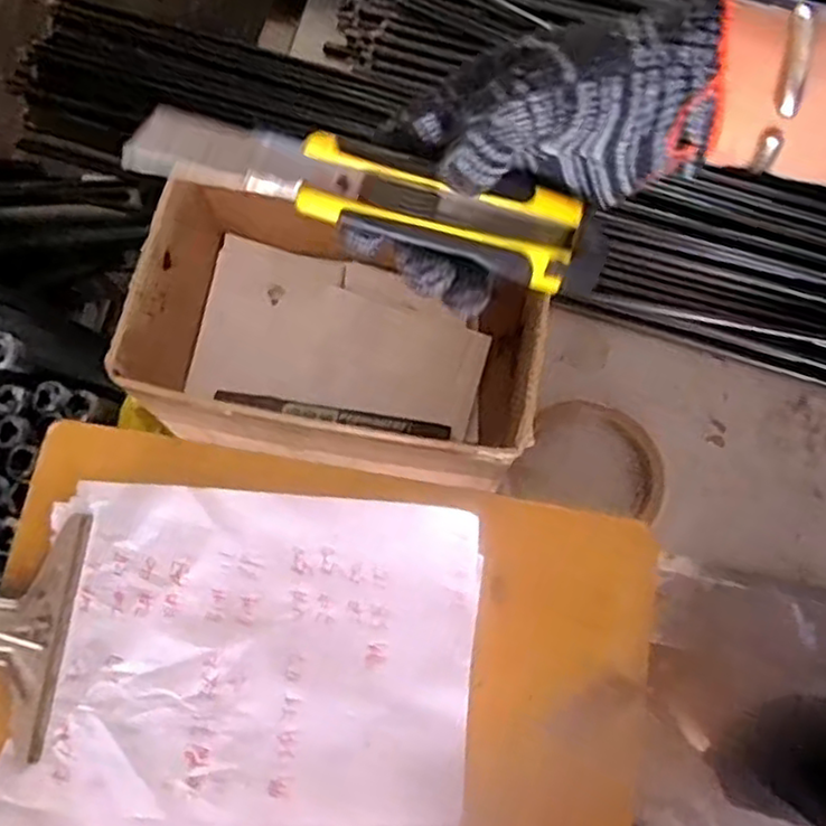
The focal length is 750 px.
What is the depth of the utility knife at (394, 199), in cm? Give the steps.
Edge pixels: (142, 123), (606, 262)
Physical size across the view ≈ 19.6 cm
Size in pixels = √((606 - 142)² + (262 - 123)²) = 484 px
Distance = focal length · physical size / size in pixels = 750 · 19.6 / 484 = 30.4 cm
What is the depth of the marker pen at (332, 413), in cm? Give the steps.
Edge pixels: (214, 395), (451, 434)
Physical size across the view ≈ 14.1 cm
Size in pixels = √((451 - 214)² + (434 - 395)²) = 240 px
Distance = focal length · physical size / size in pixels = 750 · 14.1 / 240 = 44.1 cm
